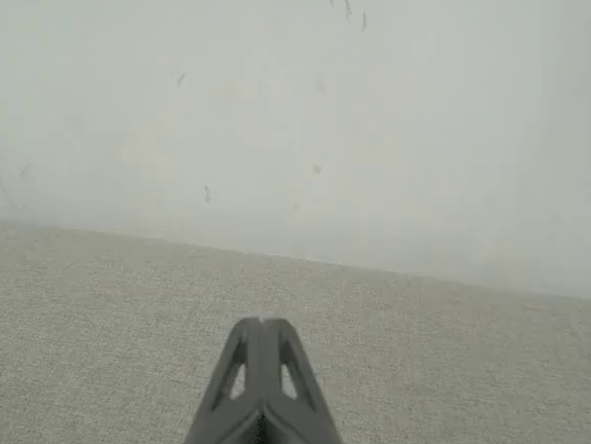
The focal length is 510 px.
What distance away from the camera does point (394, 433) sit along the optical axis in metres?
0.29

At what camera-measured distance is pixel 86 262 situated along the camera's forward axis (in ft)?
1.41

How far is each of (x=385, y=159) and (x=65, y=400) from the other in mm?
414

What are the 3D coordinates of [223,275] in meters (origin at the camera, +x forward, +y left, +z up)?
(0.435, 0.063, -0.047)

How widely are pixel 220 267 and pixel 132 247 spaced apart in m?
0.09

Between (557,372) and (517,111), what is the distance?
0.28 m

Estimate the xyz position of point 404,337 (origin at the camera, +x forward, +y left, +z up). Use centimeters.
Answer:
(38.5, -8.3, -8.8)

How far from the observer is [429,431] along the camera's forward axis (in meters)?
0.30

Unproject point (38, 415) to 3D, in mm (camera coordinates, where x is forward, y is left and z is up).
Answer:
(269, 145, -109)

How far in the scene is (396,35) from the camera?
0.52 meters

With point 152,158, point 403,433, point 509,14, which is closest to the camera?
point 403,433

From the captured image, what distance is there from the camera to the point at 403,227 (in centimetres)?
61.5

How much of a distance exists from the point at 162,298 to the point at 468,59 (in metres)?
0.37

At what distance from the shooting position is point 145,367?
1.029ft

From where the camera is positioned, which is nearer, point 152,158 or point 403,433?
point 403,433

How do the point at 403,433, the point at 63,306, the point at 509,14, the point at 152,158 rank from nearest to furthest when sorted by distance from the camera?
the point at 403,433 < the point at 63,306 < the point at 509,14 < the point at 152,158

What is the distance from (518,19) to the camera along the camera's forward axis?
0.50 metres

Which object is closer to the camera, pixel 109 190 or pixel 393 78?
pixel 393 78

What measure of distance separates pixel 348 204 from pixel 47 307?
0.36 metres

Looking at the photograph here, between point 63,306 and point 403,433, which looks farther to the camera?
point 63,306

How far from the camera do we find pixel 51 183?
0.63 meters

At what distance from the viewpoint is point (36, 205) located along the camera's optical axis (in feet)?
2.12

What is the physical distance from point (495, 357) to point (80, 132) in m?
0.50
